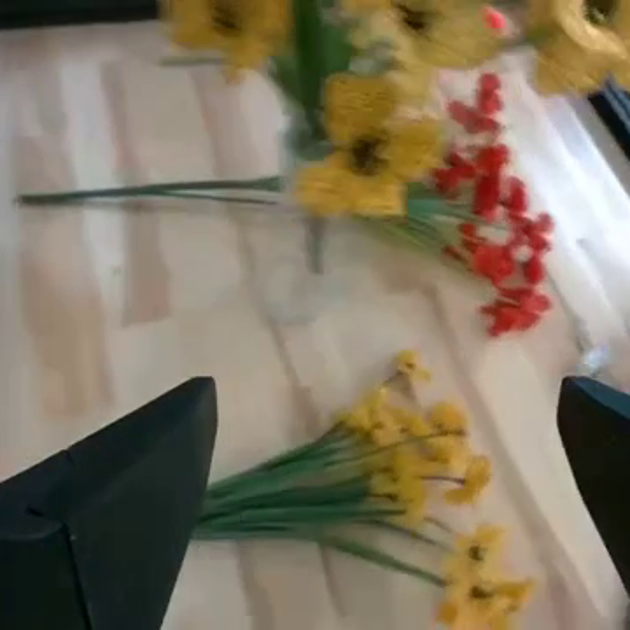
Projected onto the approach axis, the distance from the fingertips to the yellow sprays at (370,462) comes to 0.173 m.
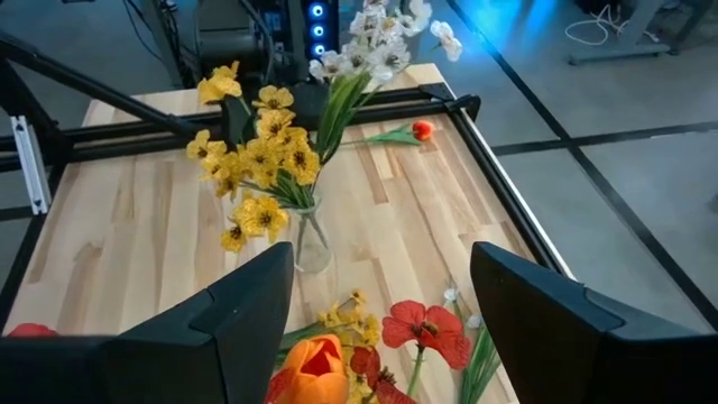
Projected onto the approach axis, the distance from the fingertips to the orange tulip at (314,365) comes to 0.015 m.
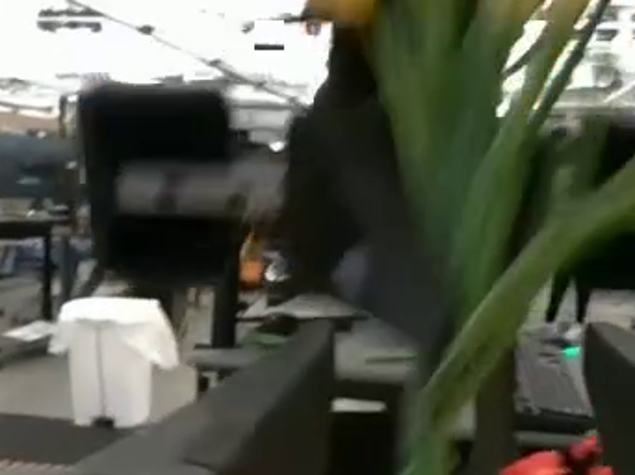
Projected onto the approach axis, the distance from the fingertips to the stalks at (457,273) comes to 0.016 m.
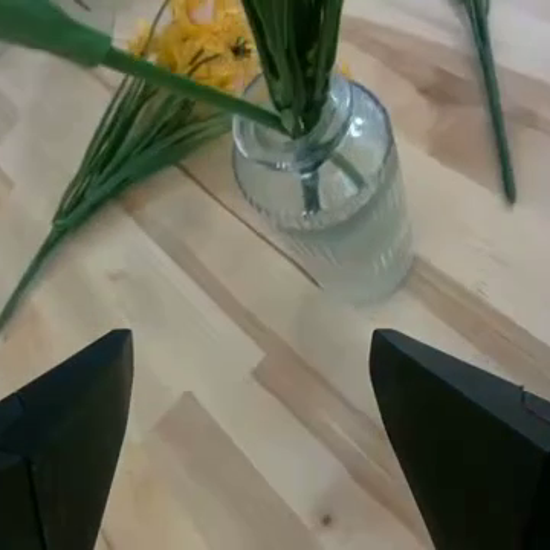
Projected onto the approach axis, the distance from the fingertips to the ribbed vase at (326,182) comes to 0.048 m.
